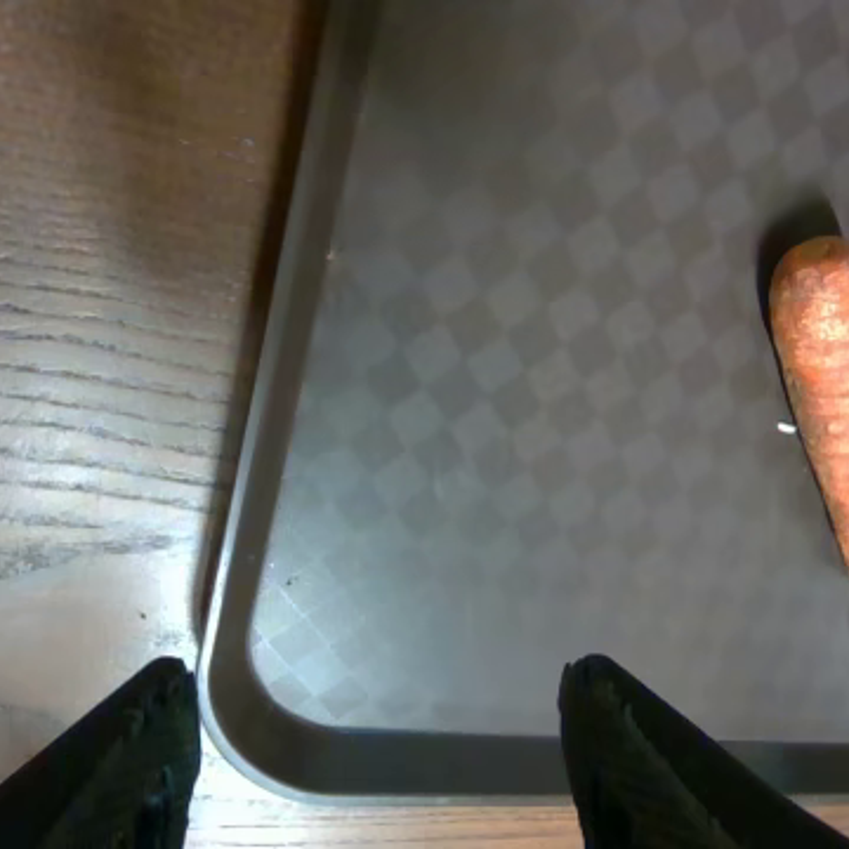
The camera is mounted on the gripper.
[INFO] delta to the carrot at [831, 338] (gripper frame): right 11.7 cm, up 0.7 cm, forward 11.3 cm
